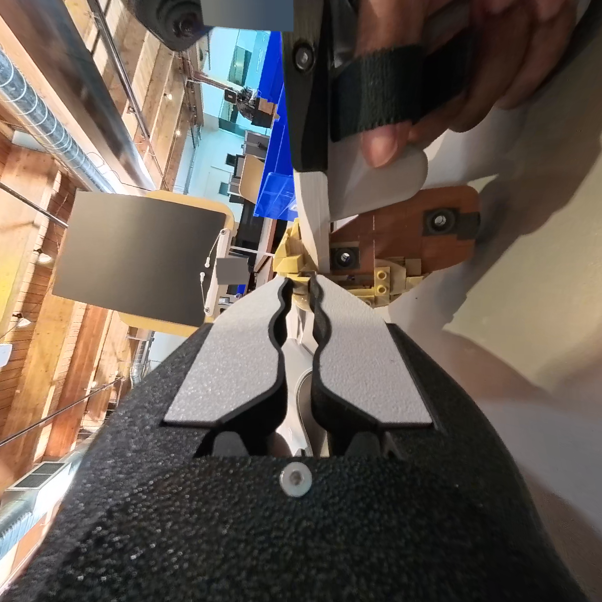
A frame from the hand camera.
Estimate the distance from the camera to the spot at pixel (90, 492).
0.05 m
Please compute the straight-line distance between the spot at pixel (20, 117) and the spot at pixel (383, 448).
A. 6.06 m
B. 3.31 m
B
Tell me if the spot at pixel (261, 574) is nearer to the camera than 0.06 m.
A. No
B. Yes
B
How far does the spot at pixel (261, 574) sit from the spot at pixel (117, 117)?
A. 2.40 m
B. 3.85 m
B
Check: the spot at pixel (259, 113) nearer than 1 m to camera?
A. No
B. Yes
A
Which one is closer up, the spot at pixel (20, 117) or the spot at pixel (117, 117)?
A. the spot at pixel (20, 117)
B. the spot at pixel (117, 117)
A
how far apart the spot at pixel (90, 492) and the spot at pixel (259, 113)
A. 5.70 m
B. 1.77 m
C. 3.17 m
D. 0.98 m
C
